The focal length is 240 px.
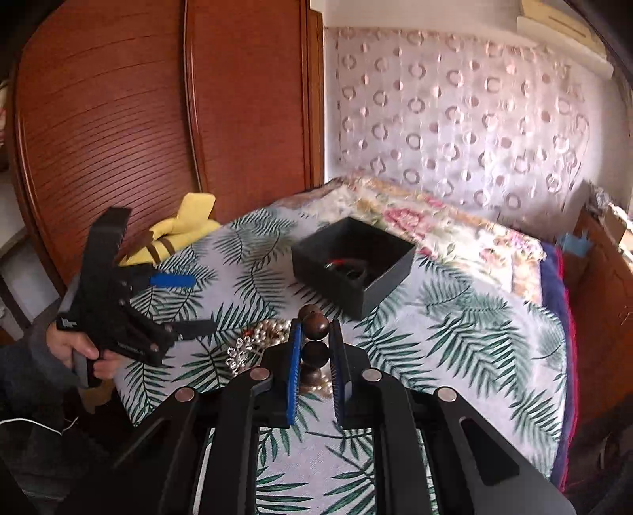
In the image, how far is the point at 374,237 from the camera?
1.212ft

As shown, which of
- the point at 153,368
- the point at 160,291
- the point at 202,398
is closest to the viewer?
the point at 202,398

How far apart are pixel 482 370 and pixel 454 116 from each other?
198.6 cm

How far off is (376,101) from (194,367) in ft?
7.400

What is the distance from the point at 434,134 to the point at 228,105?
1.603 m

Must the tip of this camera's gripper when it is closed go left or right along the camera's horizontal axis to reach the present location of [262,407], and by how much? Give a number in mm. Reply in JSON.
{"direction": "left", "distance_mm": 18}

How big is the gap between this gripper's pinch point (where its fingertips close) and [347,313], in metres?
0.180

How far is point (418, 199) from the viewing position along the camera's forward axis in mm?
1309

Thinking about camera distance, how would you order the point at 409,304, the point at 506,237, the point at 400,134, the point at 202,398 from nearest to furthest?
the point at 202,398 → the point at 409,304 → the point at 506,237 → the point at 400,134

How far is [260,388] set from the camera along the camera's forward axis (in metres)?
0.073

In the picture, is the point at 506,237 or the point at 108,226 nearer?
the point at 108,226

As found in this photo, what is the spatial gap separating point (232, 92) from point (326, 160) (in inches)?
65.36

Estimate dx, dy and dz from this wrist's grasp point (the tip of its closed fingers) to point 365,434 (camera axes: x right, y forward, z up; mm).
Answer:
(45, 54, -118)

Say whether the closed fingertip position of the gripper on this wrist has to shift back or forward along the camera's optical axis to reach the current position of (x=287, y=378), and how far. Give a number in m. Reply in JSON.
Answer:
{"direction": "back", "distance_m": 0.051}

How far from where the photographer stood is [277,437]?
18.4 centimetres

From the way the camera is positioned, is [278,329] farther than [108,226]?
Yes

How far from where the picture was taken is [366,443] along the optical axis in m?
0.176

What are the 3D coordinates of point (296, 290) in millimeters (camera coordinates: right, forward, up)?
(-27, 344, -33)

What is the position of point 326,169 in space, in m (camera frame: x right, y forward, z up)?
(0.114, 2.419, 1.025)

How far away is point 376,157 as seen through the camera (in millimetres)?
2035

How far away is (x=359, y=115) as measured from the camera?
1.894 m

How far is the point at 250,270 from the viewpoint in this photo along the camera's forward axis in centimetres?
38.6

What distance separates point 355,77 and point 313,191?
1.371m

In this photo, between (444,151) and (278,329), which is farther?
(444,151)

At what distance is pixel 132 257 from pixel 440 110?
2.140m

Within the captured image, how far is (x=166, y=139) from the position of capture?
71.1 centimetres

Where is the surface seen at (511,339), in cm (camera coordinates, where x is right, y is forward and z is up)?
(26.7, 24.1, -9.8)
